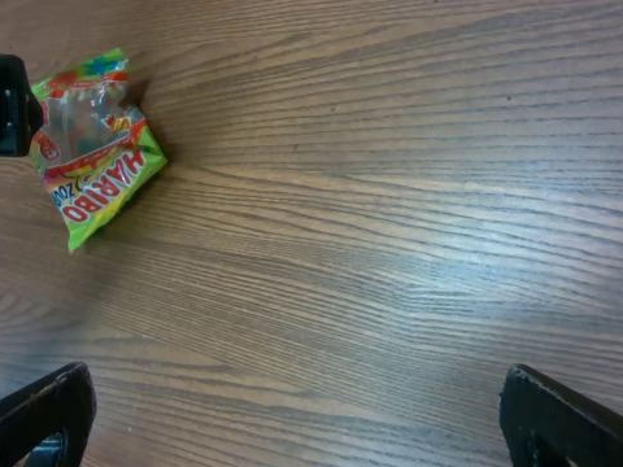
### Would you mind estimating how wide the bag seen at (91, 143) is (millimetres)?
108 mm

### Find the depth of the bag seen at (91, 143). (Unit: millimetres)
395 mm

